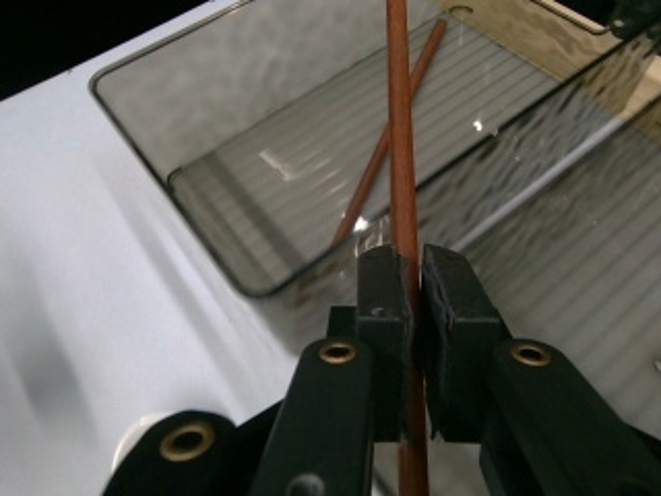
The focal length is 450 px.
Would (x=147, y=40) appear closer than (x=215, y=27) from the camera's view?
No

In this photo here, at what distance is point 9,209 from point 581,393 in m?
0.334

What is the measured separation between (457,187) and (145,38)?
307 millimetres

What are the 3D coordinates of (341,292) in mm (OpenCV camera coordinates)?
(5, 18, 184)

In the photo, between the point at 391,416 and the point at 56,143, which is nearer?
the point at 391,416

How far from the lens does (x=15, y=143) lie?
0.323m

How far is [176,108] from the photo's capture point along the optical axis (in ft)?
0.852

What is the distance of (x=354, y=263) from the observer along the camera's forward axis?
0.561 feet

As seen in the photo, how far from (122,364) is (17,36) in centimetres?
29.9

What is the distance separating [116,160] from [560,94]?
265 mm

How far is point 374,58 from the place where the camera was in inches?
12.42

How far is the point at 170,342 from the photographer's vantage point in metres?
0.233

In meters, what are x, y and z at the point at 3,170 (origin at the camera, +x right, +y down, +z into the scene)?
(-0.215, -0.051, 0.311)

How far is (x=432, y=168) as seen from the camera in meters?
0.262

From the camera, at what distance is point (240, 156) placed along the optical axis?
0.288m

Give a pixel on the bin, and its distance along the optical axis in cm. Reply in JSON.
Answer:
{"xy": [147, 125], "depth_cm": 25.6}

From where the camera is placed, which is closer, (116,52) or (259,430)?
(259,430)

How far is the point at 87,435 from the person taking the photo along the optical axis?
8.48 inches
